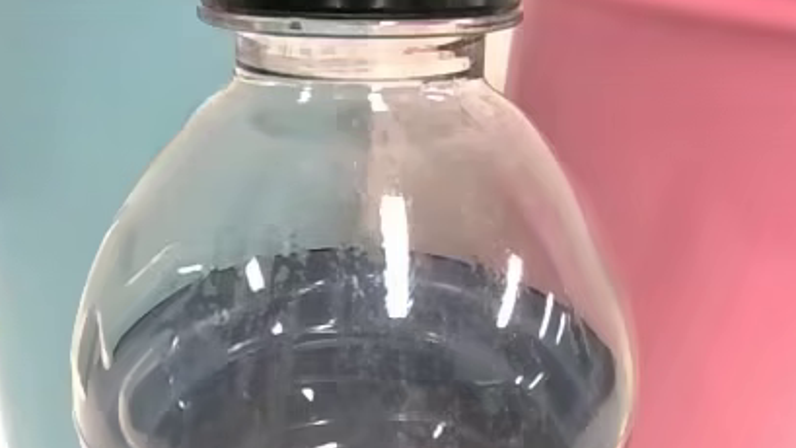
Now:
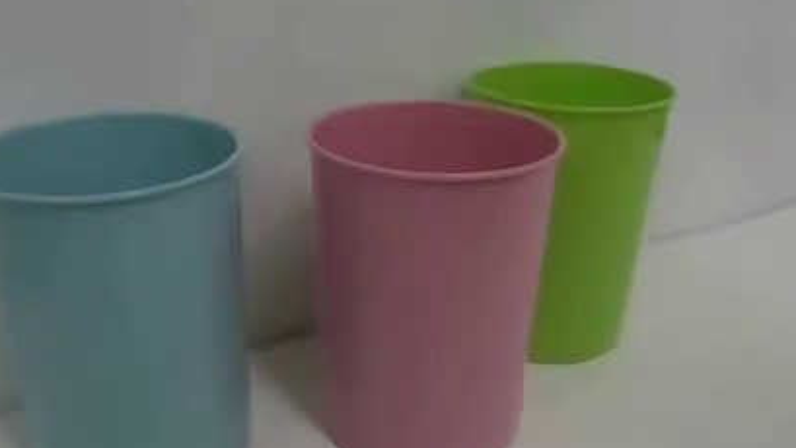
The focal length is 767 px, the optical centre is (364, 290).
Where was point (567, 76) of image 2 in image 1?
out of view
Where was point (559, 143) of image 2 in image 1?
out of view
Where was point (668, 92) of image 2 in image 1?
out of view
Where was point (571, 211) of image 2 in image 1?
out of view
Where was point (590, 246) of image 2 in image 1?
out of view
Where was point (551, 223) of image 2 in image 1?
out of view
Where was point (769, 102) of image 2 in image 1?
out of view
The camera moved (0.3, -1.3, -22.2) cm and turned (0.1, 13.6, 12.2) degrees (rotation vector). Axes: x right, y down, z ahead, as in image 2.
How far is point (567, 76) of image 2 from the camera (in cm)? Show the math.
Match in image 1: out of view, so can't triangulate
Estimated depth ~ 68.2 cm
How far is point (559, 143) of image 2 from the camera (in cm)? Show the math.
Match in image 1: out of view, so can't triangulate
Estimated depth ~ 47.0 cm
